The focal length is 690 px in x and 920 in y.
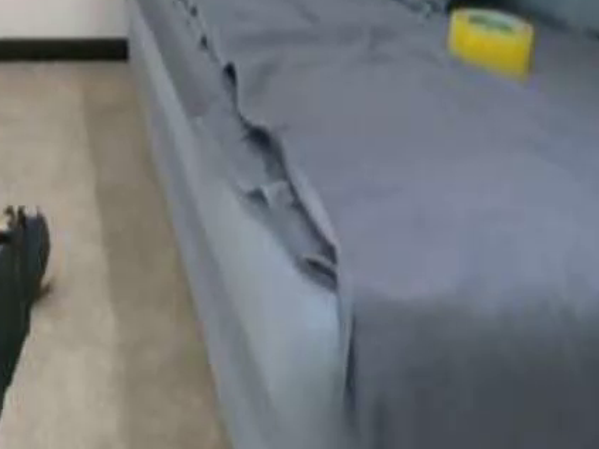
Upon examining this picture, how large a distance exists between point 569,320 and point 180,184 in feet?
1.978

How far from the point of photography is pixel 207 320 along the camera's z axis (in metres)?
0.906

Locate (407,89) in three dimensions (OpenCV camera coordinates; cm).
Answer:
(13.2, -12.4, 85.7)

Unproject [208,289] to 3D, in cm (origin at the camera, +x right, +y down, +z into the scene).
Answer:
(-11.5, 6.2, 86.8)

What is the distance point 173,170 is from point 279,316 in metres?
0.551

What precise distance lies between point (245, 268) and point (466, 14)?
58.8cm

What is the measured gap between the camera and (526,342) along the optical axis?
0.525 m

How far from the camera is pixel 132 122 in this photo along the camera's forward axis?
157.9cm

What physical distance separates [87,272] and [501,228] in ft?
2.374

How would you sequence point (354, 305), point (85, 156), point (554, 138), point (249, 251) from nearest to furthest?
point (354, 305), point (249, 251), point (554, 138), point (85, 156)

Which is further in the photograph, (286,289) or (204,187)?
(204,187)

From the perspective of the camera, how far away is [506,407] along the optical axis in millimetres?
528

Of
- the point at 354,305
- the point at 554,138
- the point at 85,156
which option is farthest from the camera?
the point at 85,156

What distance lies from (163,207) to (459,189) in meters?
0.765

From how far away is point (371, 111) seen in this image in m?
0.775

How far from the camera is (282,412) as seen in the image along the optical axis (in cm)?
55.9

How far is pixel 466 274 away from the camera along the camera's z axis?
20.84 inches

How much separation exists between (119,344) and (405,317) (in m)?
0.588

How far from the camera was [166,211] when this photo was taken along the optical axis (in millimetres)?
1279

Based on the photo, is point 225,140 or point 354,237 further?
point 225,140

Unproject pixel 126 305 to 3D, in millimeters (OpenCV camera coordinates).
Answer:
(-265, 93, 1050)

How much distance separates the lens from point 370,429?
489 millimetres

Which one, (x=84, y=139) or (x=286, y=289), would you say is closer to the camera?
(x=286, y=289)
